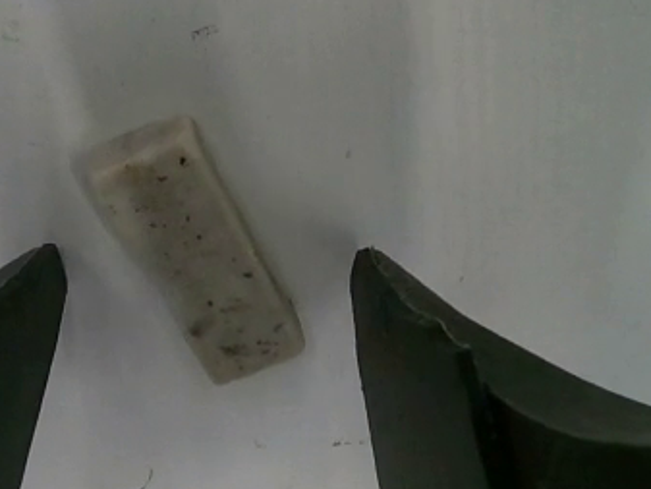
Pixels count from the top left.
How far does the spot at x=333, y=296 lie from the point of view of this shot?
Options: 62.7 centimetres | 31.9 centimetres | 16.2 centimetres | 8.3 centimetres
16.2 centimetres
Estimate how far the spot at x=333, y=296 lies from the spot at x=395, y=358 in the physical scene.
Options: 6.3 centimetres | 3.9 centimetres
6.3 centimetres
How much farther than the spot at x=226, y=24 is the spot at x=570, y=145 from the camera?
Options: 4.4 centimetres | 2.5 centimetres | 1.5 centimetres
2.5 centimetres
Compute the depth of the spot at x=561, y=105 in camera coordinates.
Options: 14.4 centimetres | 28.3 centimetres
14.4 centimetres
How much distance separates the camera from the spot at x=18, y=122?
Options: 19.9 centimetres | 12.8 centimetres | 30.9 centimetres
12.8 centimetres
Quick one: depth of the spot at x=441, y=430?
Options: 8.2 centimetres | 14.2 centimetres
8.2 centimetres
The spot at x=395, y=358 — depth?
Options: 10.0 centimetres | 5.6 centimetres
10.0 centimetres
